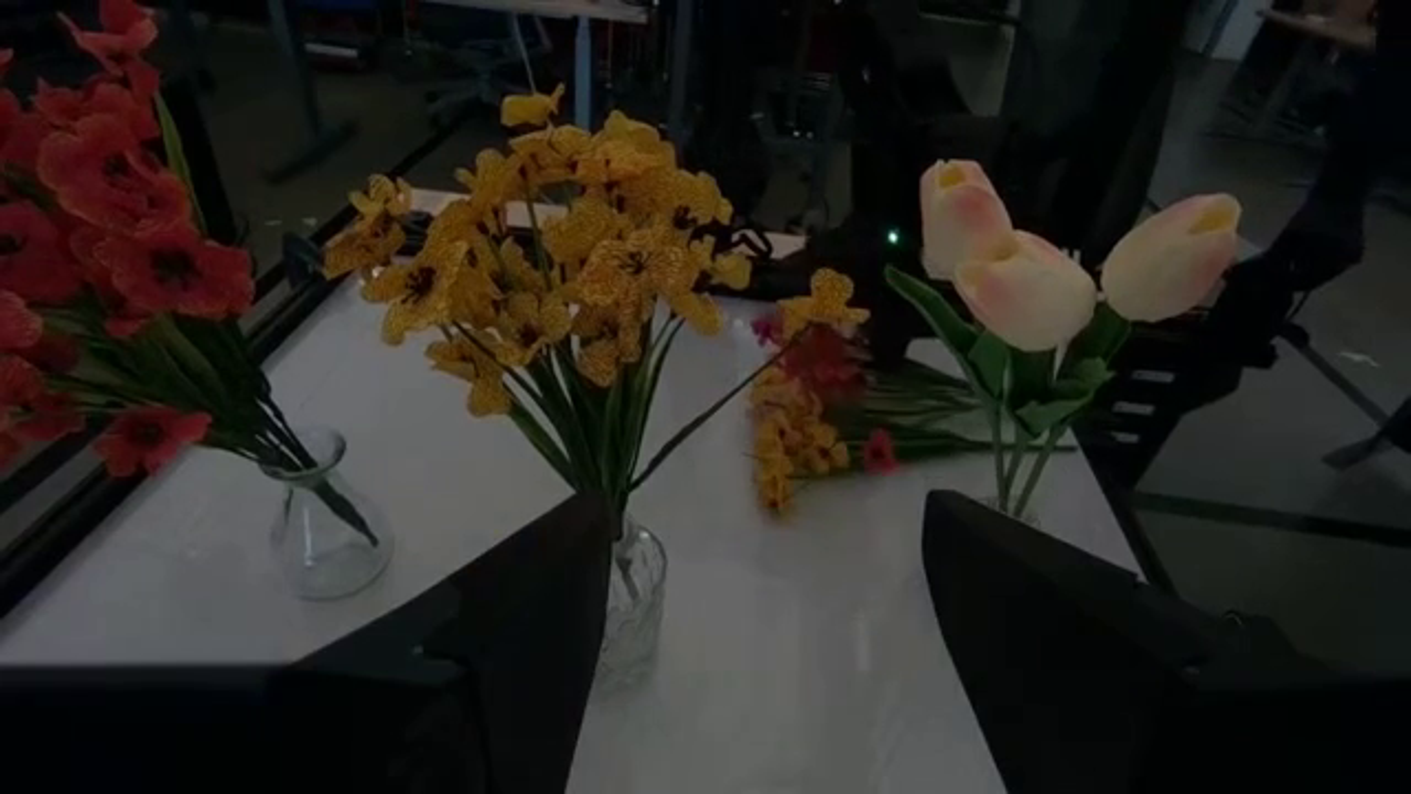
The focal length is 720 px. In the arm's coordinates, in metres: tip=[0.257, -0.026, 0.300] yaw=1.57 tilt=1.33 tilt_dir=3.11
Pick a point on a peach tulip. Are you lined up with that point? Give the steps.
Peach tulip: pixel (1169, 263)
Where the gripper would land, going straight down: below the image
Error right in the image ≈ 0.134 m
Error up in the image ≈ 0.128 m
Image right, in the arm's axes = (cos(yaw), sin(yaw)) = (cos(1.57), sin(1.57)) = (0.001, 1.000)
Image up, in the arm's axes = (-sin(yaw), cos(yaw)) = (-1.000, 0.001)
Move = error right · image right + error up · image up = 0.134 · (0.001, 1.000) + 0.128 · (-1.000, 0.001) = (-0.128, 0.134) m
Goal = tip + move = (0.257, -0.026) + (-0.128, 0.134) = (0.129, 0.108) m
Distance to move = √((-0.128)² + 0.134²) = 0.185 m
Lined up (within 0.02 m)? 0.185 ≥ 0.02, so no
